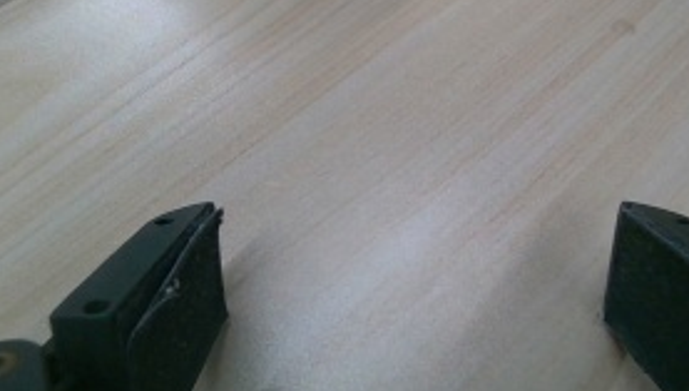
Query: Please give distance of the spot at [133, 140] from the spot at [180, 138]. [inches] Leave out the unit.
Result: 0.4
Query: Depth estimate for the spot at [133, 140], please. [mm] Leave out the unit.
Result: 127
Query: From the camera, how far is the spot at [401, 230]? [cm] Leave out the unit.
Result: 11.4
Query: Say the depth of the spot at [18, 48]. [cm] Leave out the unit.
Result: 14.1
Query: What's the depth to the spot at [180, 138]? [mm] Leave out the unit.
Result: 127
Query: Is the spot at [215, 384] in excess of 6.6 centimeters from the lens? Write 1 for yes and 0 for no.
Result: 1
